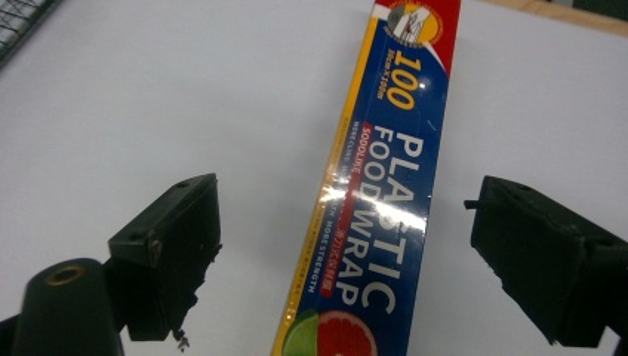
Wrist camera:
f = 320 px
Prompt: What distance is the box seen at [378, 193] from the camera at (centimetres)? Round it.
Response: 15 centimeters.

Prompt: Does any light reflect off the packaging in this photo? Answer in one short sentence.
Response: Yes, there is a bright patch of glare across the middle of the packaging.

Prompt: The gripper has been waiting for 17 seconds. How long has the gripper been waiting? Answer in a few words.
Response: 17 seconds

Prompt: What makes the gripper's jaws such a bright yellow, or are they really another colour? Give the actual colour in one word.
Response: Black

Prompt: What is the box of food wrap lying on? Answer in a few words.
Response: On a white surface

